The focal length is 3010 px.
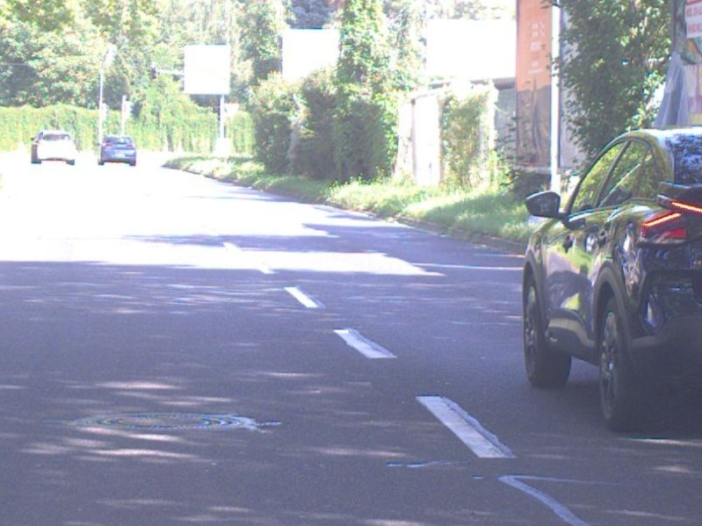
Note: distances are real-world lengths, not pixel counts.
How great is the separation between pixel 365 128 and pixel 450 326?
44569 mm

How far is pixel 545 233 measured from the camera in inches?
1547

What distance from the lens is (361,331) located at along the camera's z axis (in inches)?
868

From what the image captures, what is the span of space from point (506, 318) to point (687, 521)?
12.4m

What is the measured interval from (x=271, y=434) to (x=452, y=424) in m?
1.04

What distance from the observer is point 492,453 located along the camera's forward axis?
13856mm

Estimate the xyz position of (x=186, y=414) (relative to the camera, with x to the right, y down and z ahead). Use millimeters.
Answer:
(-852, 780, 15628)

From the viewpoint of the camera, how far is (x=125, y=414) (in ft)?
51.5

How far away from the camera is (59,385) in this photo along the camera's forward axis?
1725 cm

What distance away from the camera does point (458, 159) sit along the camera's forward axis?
58.4 m

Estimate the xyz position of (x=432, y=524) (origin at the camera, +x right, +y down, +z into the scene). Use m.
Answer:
(0.30, 0.98, 11.38)

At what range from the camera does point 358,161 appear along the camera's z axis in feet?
243

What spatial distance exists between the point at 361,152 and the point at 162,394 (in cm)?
5078

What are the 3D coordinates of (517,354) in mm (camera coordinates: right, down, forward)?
(1093, 595, 19918)

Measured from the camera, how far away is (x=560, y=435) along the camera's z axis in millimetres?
14687

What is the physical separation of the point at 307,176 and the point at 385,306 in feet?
175

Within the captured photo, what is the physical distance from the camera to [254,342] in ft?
67.6
